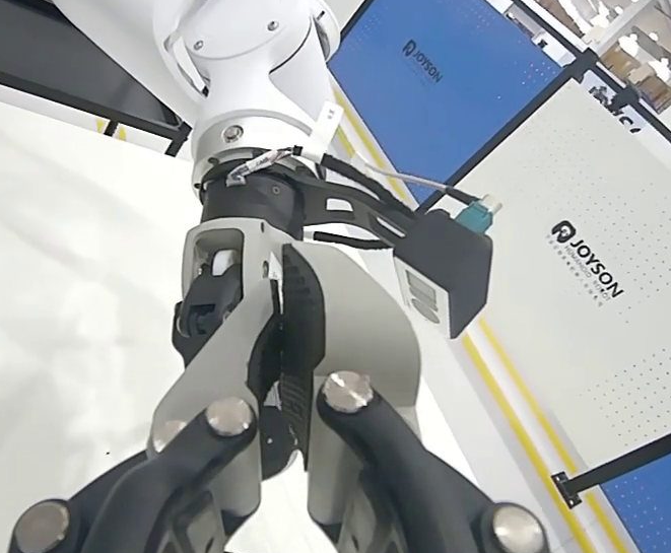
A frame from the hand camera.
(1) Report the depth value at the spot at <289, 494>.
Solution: 41.6 cm
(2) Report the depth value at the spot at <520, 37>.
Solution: 167.4 cm
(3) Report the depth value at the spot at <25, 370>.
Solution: 31.5 cm
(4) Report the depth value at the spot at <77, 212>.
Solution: 41.0 cm
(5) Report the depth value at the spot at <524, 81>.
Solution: 166.1 cm
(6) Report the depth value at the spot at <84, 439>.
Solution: 32.3 cm
